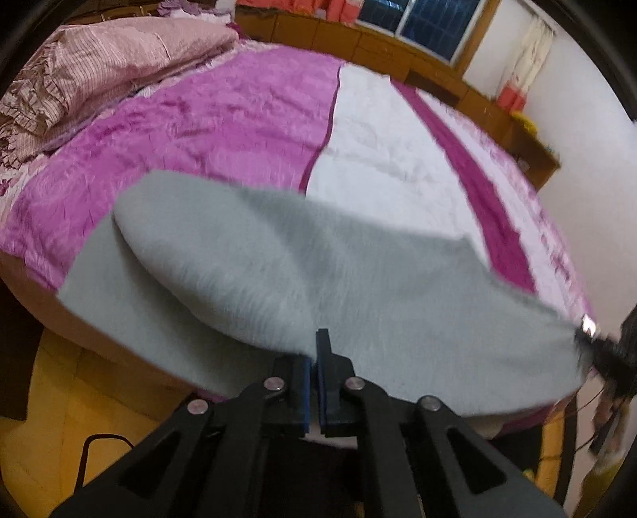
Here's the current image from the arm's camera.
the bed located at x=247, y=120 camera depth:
13.1 inches.
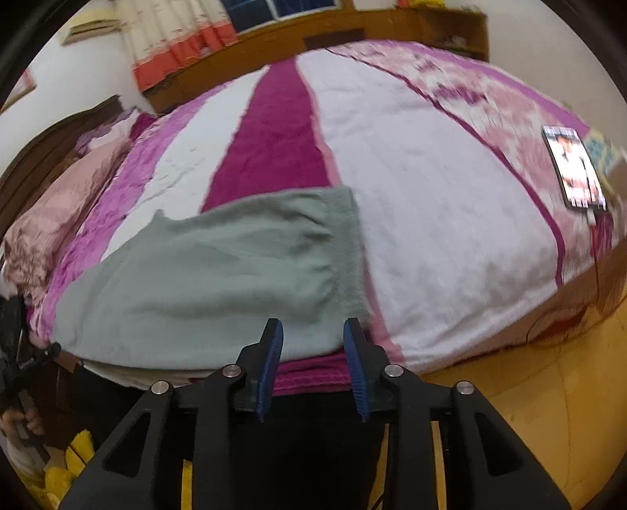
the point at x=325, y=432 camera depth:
5.4 inches.
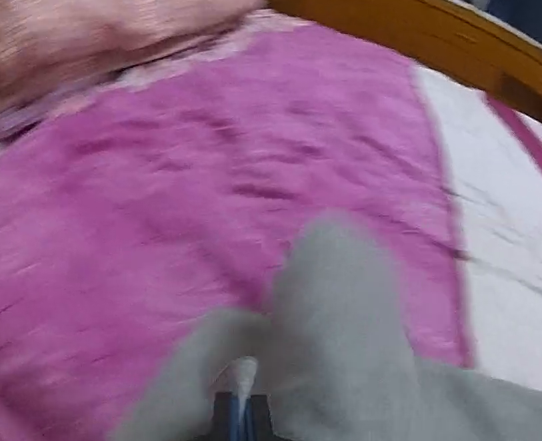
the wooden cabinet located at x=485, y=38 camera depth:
77.6 inches.
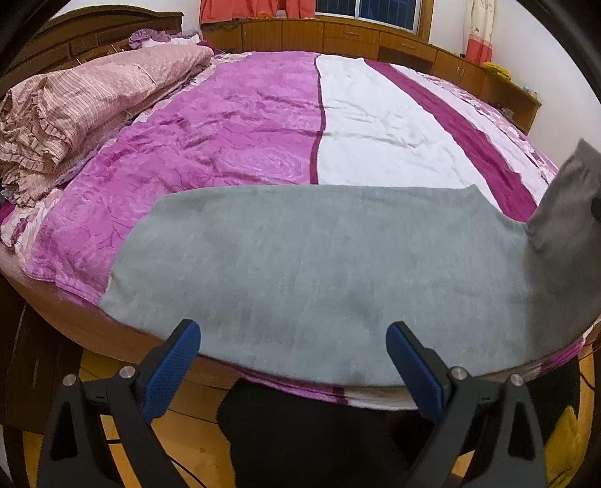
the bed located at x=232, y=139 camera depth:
12.4 inches.
